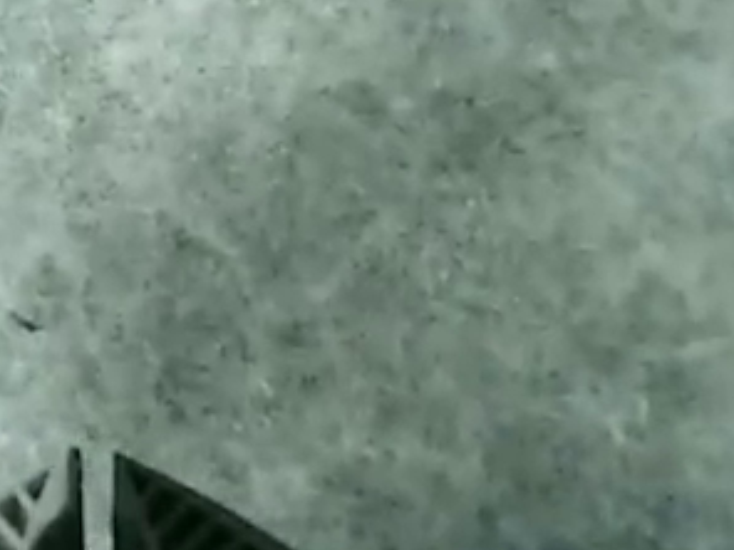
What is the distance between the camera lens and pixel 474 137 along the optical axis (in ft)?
0.399

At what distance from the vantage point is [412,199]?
122 millimetres

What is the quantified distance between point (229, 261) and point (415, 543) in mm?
37

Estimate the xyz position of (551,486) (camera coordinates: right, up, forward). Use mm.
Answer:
(19, -23, 125)

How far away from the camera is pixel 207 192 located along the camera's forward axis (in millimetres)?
123

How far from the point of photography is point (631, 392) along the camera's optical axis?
124 millimetres

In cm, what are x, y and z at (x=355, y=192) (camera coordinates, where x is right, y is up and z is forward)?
(-0.1, 0.9, 12.2)

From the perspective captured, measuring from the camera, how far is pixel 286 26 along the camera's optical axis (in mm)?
122

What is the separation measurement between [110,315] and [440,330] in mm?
36

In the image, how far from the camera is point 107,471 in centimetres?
12.3

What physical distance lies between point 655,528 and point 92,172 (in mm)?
72

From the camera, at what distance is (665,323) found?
124 mm

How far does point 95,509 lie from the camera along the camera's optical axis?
12.4 cm

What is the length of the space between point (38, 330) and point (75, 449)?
0.014 meters

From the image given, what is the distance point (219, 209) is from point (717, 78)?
0.171ft

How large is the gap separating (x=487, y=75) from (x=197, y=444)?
50 mm

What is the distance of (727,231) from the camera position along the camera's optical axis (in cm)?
12.3

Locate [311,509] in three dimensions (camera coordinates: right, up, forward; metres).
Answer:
(-0.006, -0.026, 0.124)
